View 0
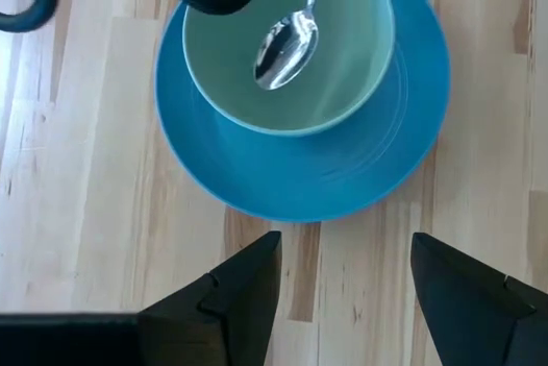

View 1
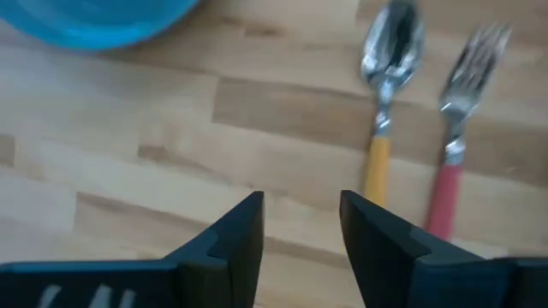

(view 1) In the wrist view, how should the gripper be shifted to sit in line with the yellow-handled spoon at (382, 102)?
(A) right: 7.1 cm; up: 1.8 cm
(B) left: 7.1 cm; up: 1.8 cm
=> (A) right: 7.1 cm; up: 1.8 cm
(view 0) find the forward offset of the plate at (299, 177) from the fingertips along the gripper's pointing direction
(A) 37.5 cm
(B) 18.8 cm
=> (B) 18.8 cm
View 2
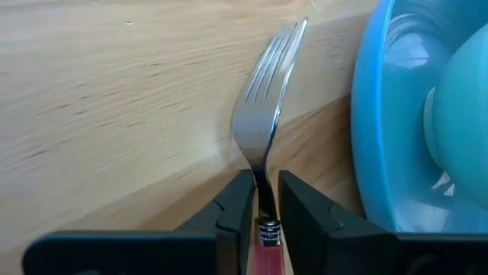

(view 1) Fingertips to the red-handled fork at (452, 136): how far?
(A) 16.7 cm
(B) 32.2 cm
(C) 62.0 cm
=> (A) 16.7 cm
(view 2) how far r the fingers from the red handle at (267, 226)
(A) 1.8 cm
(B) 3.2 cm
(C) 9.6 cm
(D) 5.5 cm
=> (A) 1.8 cm
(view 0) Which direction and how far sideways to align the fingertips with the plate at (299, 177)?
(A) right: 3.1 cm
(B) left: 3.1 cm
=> (B) left: 3.1 cm
